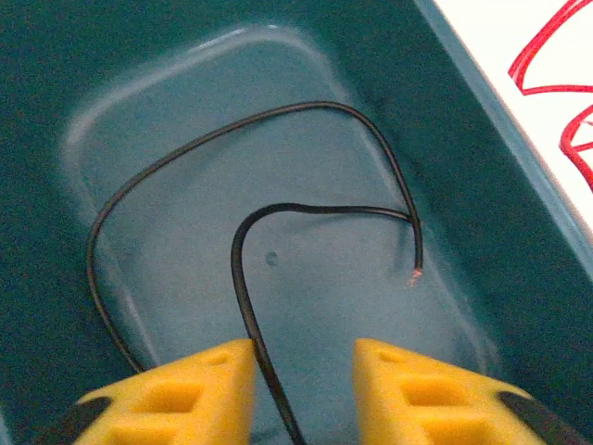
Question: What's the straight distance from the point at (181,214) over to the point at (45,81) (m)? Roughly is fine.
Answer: 0.08 m

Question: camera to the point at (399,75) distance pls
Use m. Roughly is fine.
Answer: 0.14 m

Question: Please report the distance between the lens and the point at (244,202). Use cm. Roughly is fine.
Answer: 17 cm

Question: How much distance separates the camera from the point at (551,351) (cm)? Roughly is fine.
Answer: 12 cm

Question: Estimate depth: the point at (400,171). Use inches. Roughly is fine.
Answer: 6 in

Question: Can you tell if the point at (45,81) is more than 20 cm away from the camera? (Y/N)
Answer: N

